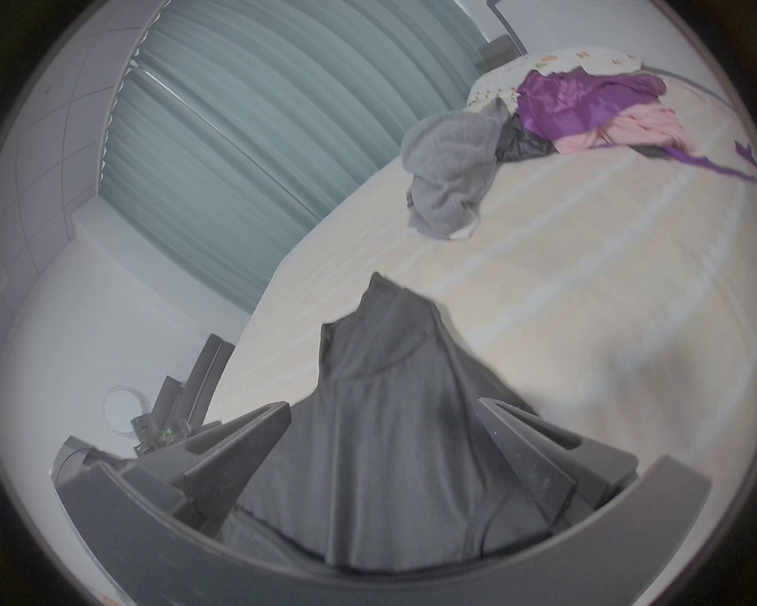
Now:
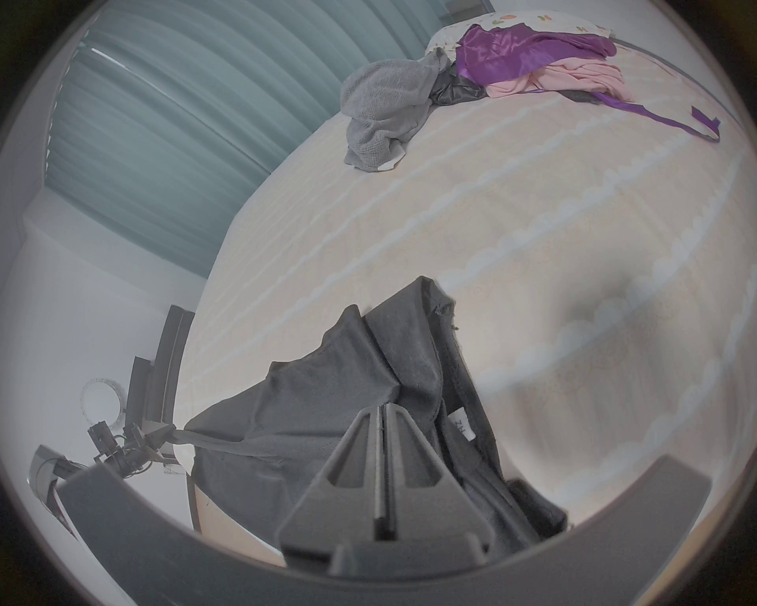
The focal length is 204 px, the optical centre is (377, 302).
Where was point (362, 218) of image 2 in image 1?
[437, 299]
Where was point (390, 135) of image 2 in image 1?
[463, 200]
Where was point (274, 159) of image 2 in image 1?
[324, 208]
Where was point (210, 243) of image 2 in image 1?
[256, 280]
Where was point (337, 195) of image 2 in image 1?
[400, 262]
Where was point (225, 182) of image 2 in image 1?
[275, 225]
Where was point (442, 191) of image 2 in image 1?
[538, 279]
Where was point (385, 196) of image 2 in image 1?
[463, 275]
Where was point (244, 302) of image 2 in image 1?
[288, 362]
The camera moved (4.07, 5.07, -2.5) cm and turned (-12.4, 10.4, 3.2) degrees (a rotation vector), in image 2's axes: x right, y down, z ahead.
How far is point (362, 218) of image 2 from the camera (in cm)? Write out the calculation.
Match in image 1: (437, 299)
Lens distortion: small
With the camera's turn undone = (437, 299) rotated by (12.4, -10.4, -3.2) degrees = (398, 252)
Parallax in x = 398 − 362 = 36 px
Pixels from centre = 398 − 377 = 21 px
Depth = (focal length × move right − pixels from centre × move ahead) ÷ parallax = (204 × 4.07 − 21 × (-2.5)) ÷ 36 = (830.28 − (-52.5)) ÷ 36 = 882.78 ÷ 36 = 24.5 cm
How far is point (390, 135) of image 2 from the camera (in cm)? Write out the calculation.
Match in image 1: (463, 200)
Lens distortion: too large to triangulate
Depth by eye ≈ 23.2 cm
